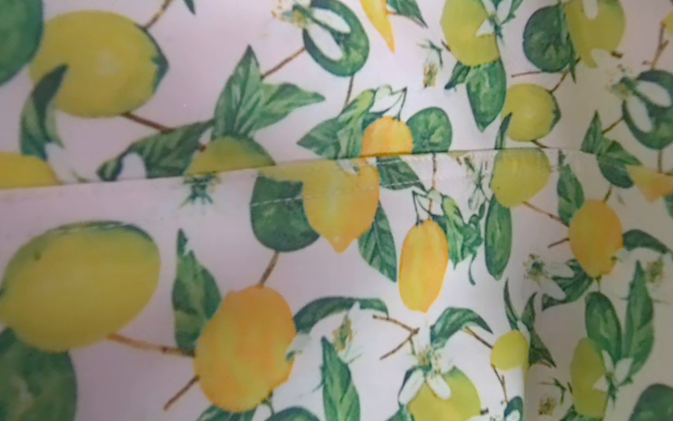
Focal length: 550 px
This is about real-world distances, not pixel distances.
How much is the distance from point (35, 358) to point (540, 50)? 6.2 in.
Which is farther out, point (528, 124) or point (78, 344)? Point (528, 124).
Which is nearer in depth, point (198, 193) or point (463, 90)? Point (198, 193).
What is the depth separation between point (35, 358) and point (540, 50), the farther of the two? 3.1 in.
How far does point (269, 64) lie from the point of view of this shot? 4.6 in.
